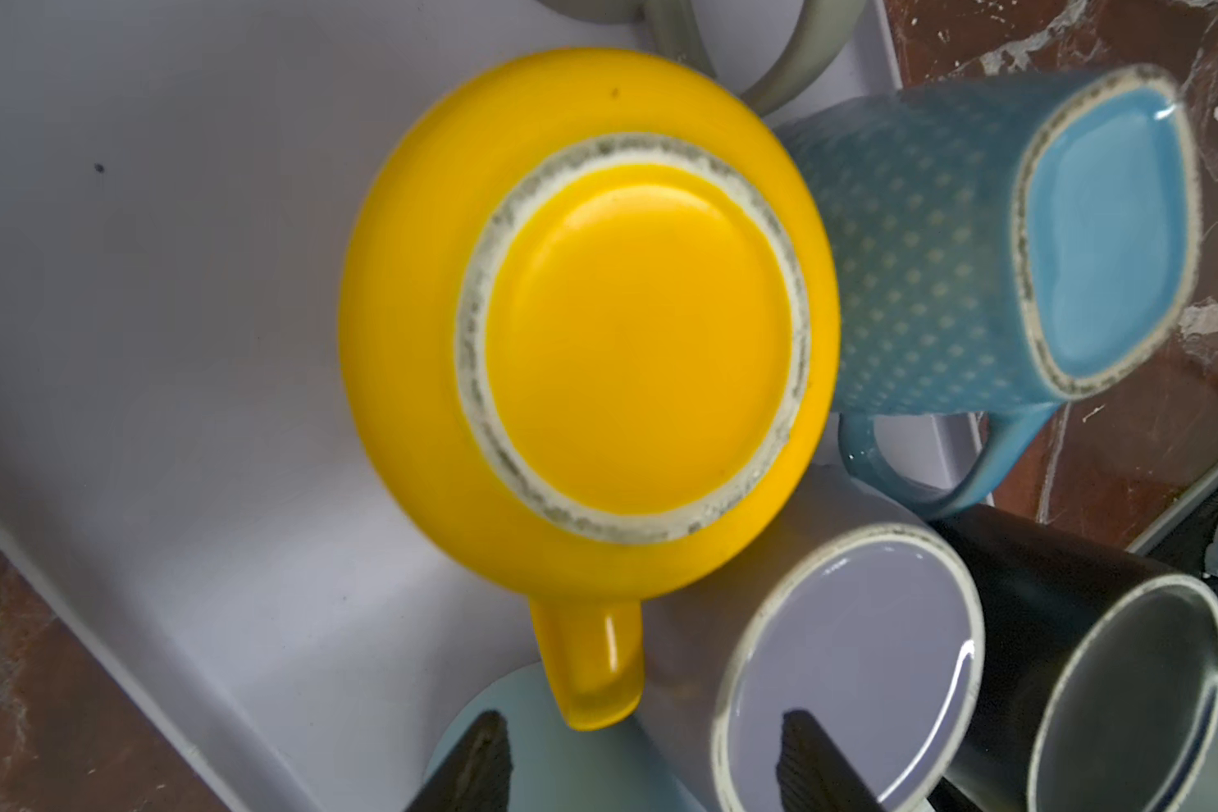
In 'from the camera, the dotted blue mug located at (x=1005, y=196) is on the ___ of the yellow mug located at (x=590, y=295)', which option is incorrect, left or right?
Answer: left
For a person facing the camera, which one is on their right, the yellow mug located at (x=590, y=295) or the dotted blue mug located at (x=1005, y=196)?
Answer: the yellow mug
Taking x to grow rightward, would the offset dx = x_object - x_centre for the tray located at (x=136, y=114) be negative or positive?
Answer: negative
